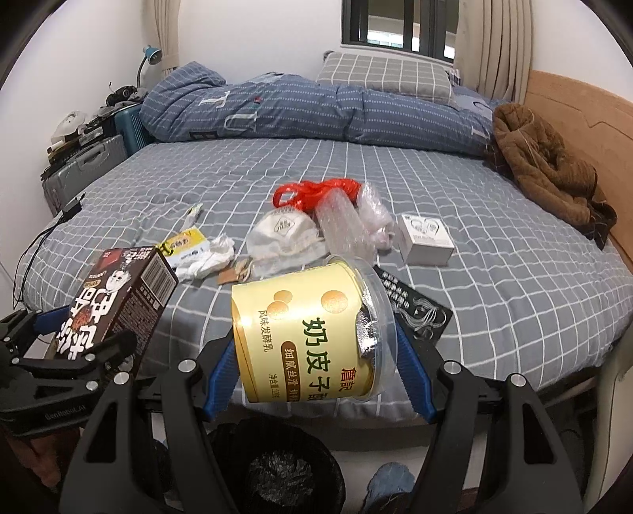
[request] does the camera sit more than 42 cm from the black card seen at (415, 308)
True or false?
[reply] false
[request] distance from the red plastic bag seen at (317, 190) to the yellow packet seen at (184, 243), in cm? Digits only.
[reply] 23.1
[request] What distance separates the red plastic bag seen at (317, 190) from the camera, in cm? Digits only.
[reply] 38.2
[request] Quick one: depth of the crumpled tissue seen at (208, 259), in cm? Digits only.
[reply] 28.7
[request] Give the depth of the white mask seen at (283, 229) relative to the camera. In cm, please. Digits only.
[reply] 32.3
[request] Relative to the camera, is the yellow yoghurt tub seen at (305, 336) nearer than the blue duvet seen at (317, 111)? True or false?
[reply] true
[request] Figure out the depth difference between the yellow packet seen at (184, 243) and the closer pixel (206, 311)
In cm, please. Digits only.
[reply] 9.6
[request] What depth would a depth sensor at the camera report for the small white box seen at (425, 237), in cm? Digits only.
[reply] 32.0
